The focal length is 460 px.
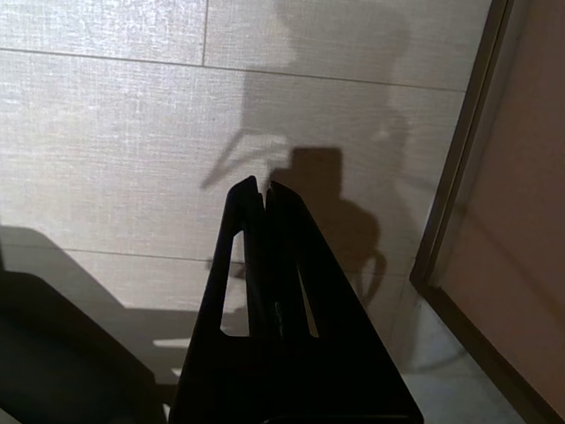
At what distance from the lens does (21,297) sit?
47.3cm

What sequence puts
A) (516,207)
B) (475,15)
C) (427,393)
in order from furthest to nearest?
(427,393)
(475,15)
(516,207)

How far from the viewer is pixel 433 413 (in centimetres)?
59.9

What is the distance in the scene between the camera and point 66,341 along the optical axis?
46.7 cm

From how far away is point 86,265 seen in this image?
18.48 inches

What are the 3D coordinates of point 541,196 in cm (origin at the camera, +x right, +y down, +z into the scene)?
(18.8, -1.2, 36.4)

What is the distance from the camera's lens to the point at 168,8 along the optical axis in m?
0.393

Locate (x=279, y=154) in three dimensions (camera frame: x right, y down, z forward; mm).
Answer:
(-5, -56, 453)

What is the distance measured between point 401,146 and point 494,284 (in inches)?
5.92

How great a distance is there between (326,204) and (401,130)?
0.330ft

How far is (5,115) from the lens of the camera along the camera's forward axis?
1.327ft

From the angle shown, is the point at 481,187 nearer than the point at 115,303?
Yes

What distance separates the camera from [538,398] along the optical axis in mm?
340

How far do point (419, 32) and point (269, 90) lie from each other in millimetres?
143

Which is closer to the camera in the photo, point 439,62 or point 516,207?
point 516,207

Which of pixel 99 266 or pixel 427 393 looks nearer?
pixel 99 266

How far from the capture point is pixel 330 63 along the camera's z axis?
1.407ft

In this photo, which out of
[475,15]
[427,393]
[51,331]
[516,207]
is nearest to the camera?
[516,207]

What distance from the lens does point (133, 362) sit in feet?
1.701

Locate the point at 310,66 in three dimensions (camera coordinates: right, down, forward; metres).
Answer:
(0.023, -0.133, 0.427)

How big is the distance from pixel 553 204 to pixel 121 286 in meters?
0.399

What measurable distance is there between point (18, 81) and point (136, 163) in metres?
0.129

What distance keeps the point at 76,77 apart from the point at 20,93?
0.055 meters
